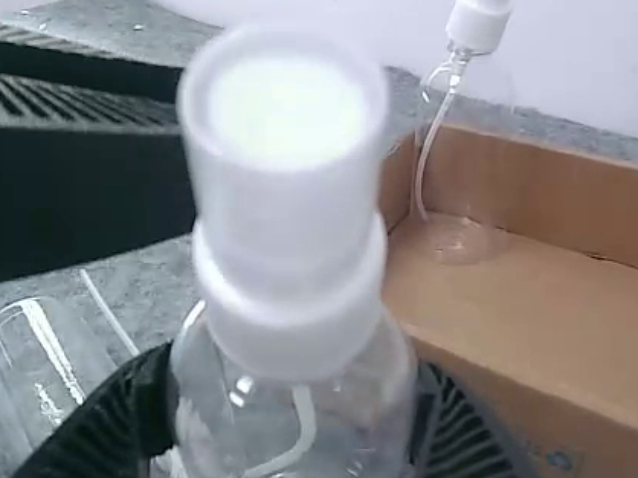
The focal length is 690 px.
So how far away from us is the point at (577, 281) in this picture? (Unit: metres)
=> 0.37 metres.
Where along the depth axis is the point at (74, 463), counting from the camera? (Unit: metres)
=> 0.09 metres.
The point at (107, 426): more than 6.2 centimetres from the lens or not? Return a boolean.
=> True
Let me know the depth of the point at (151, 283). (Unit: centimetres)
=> 34 centimetres.
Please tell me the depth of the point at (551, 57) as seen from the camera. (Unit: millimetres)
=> 512 millimetres.
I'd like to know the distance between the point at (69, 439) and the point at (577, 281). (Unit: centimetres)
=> 32 centimetres.
